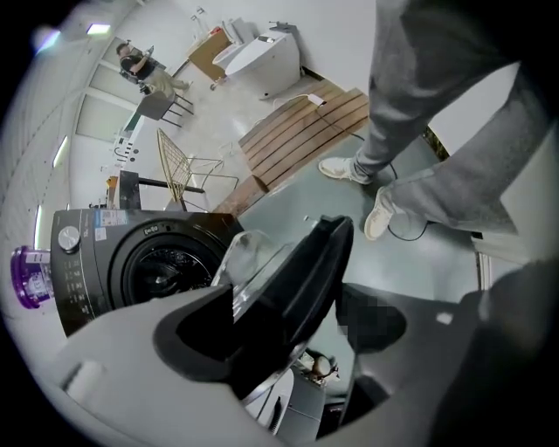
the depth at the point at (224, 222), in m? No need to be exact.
0.70
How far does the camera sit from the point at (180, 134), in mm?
1545
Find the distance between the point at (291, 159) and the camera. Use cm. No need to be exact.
80
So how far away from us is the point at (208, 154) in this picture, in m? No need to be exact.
1.30
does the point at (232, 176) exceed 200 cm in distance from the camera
No.
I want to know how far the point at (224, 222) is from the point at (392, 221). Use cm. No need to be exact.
88
